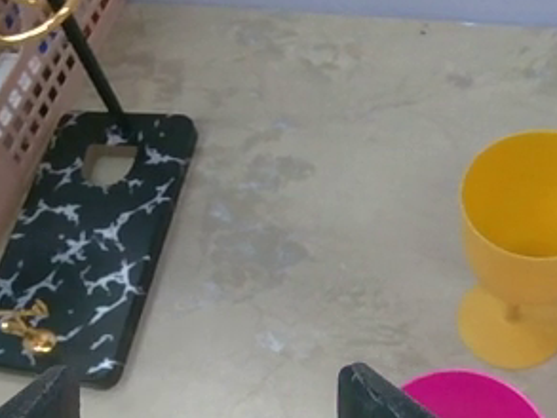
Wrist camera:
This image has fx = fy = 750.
Between pixel (234,263) and pixel (204,118), the nearer to the camera turns out to be pixel (234,263).
Between pixel (291,322) and pixel (403,120), the nearer to the camera turns out to be pixel (291,322).
Measured from the camera, pixel (506,105) is sixty-six centimetres away.
